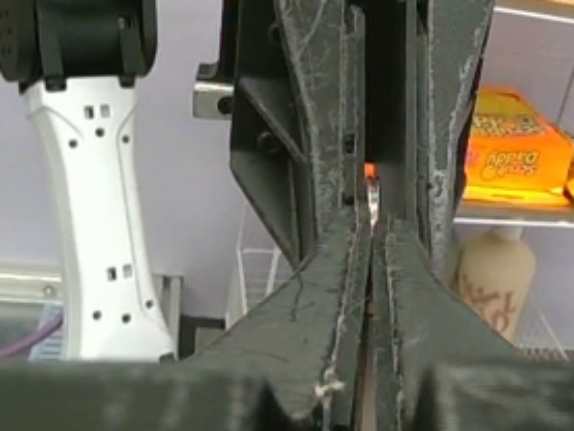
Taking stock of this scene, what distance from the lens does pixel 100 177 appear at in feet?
1.75

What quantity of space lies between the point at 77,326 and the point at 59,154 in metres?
0.11

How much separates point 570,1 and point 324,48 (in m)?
0.42

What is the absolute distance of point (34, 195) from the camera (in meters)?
0.82

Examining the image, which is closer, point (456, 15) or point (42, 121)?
point (456, 15)

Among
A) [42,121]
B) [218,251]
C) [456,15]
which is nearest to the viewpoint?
[456,15]

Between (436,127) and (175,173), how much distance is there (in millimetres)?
663

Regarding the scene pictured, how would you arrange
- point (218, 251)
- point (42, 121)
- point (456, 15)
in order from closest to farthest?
point (456, 15) → point (42, 121) → point (218, 251)

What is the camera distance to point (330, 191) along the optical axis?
161 mm

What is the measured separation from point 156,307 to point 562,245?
1.760ft

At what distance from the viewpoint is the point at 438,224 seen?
0.16 m

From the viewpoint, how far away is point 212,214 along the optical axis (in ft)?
2.75

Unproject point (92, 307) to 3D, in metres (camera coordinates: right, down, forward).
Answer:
(-0.119, 0.056, 0.528)

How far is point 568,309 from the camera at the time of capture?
95.2cm

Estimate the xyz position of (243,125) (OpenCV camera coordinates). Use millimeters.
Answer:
(-11, -24, 213)

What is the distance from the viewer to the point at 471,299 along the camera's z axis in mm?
797

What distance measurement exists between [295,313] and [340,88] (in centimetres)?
8.0

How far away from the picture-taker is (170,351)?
550mm

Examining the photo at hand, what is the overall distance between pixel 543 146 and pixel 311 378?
22.76 inches

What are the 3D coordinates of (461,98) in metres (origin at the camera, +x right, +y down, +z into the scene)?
(0.037, -0.025, 0.170)

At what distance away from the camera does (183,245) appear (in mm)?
854
